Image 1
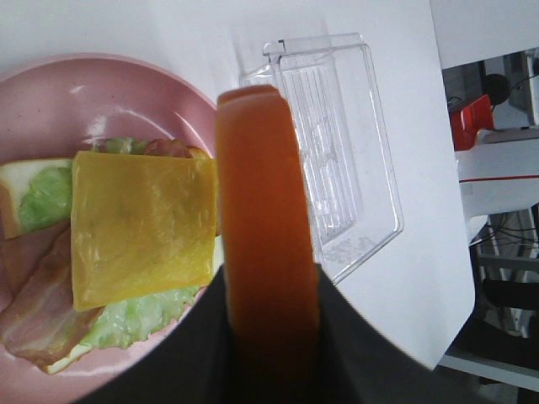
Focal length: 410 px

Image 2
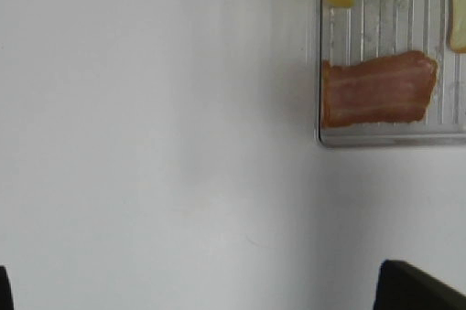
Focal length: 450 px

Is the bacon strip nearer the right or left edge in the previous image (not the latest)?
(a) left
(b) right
a
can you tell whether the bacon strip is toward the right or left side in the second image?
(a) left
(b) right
b
